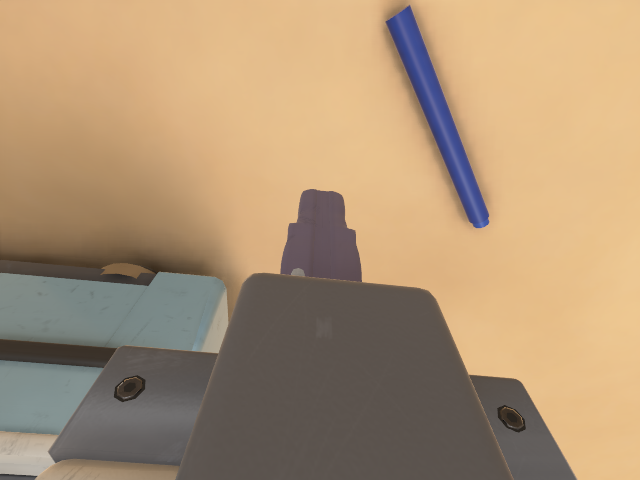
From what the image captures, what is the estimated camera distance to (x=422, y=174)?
12.35 inches

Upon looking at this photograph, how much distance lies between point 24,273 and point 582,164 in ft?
1.809

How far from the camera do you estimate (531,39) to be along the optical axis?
254mm

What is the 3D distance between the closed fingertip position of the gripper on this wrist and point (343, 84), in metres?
0.156

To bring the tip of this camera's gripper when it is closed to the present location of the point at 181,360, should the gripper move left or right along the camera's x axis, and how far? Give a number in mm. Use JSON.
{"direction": "left", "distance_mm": 27}

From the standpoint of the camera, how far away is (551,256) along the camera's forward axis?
0.364m

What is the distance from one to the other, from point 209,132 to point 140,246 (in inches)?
6.36

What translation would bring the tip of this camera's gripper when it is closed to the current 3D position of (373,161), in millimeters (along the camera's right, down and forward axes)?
(51, -57, 140)

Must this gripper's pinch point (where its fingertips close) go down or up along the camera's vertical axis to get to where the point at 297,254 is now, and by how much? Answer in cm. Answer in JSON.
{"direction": "down", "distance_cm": 2.3}

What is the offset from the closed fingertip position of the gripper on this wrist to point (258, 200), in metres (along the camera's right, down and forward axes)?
(-0.064, -0.022, 0.163)

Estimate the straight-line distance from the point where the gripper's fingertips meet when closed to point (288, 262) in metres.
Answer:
0.067

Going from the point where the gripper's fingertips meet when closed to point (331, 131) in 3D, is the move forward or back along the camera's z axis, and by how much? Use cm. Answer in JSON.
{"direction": "forward", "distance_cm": 12.5}

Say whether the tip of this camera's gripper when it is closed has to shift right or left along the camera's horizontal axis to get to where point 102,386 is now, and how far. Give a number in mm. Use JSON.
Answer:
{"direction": "left", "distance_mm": 38}

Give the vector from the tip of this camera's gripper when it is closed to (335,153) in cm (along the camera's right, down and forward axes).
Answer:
(1.4, -6.4, 13.6)

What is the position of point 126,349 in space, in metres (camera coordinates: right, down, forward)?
(-0.037, 0.021, 0.061)

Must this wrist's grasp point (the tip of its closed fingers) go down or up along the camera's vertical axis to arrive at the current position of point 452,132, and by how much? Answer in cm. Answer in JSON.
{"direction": "up", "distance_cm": 7.4}

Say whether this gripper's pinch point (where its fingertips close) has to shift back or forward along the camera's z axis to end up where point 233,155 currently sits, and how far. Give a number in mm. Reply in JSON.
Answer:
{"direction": "forward", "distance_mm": 138}

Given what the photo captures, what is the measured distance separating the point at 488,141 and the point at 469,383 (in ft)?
1.025

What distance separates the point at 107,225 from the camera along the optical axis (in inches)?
13.69

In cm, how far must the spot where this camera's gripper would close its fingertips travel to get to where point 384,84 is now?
16.3
